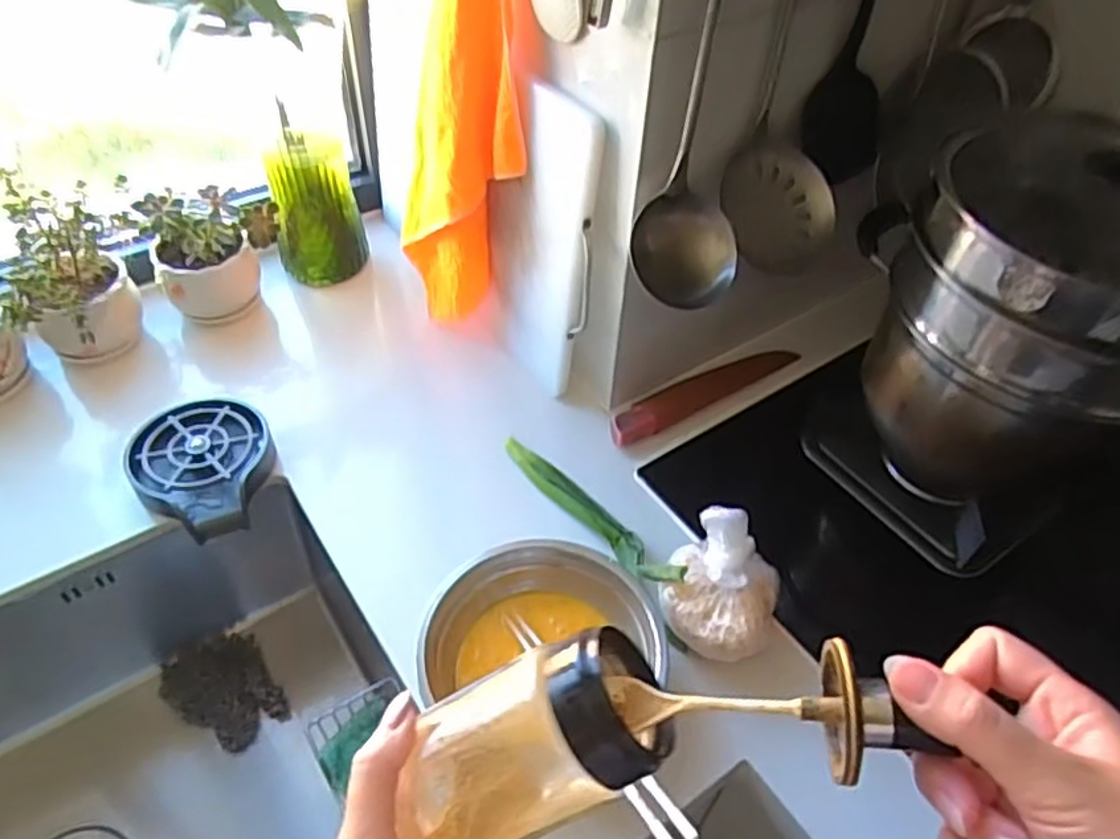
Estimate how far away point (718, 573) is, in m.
0.560
